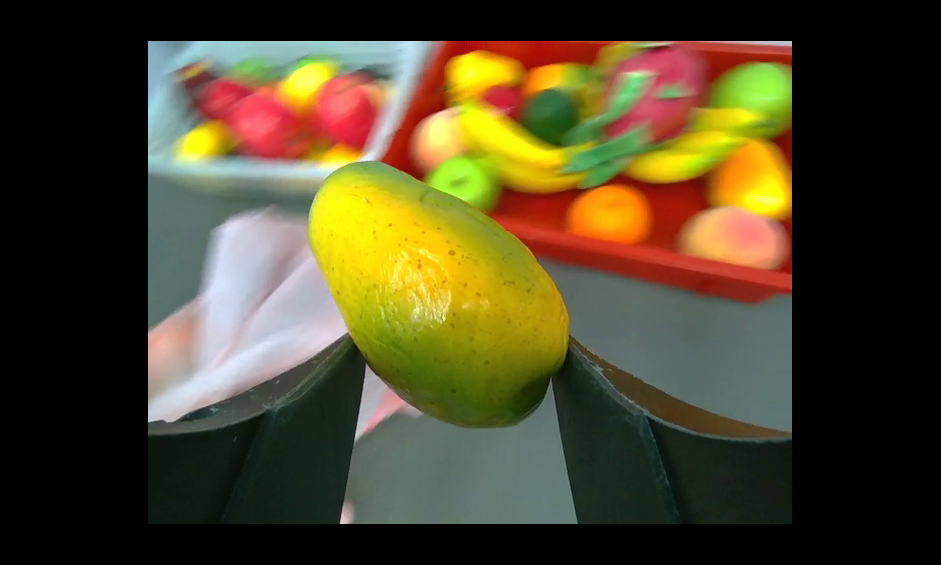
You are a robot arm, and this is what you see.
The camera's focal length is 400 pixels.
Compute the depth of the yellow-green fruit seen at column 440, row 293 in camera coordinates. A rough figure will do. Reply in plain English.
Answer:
In camera coordinates, the yellow-green fruit seen at column 440, row 293 has a depth of 10 cm.
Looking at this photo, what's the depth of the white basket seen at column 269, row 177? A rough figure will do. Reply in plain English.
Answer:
In camera coordinates, the white basket seen at column 269, row 177 has a depth of 42 cm.
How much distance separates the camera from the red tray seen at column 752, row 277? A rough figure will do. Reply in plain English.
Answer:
From the viewpoint of this photo, the red tray seen at column 752, row 277 is 32 cm away.
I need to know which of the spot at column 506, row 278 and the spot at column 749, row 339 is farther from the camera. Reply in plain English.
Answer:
Of the spot at column 506, row 278 and the spot at column 749, row 339, the one sitting further away is the spot at column 749, row 339.
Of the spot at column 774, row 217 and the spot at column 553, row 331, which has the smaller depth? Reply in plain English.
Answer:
Depth-wise, of the spot at column 774, row 217 and the spot at column 553, row 331, the nearer is the spot at column 553, row 331.
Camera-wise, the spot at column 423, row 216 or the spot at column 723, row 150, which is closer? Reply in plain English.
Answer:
Depth-wise, of the spot at column 423, row 216 and the spot at column 723, row 150, the nearer is the spot at column 423, row 216.
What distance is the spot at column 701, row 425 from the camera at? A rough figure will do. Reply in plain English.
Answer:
The distance between the camera and the spot at column 701, row 425 comes out to 7 cm.
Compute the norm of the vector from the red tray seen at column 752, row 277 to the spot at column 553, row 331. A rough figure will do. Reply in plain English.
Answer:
Going straight from the red tray seen at column 752, row 277 to the spot at column 553, row 331 covers 29 cm.
